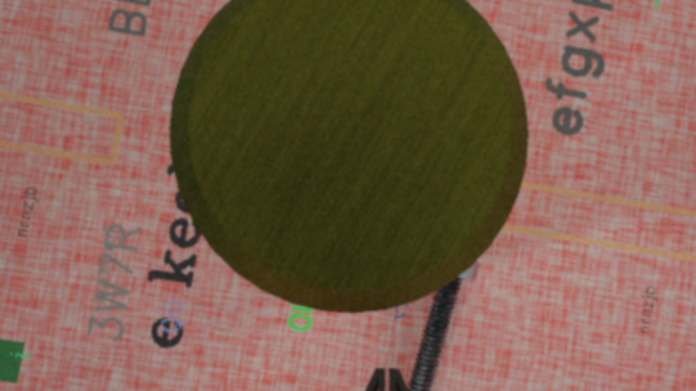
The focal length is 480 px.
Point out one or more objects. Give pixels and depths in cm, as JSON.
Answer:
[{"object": "can", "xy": [348, 134], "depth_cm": 6.6}, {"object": "bolt", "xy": [434, 341], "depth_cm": 18.7}]

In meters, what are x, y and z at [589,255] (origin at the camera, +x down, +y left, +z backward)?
(0.026, -0.105, -0.199)

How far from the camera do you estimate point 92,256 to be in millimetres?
202

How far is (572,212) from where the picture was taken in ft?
0.654

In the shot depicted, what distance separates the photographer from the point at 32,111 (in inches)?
7.96

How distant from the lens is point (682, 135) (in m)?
0.199

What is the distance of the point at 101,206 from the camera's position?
0.661 ft

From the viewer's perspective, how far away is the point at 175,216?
0.660 ft

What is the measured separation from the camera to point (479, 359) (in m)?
0.199

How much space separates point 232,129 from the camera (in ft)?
0.219
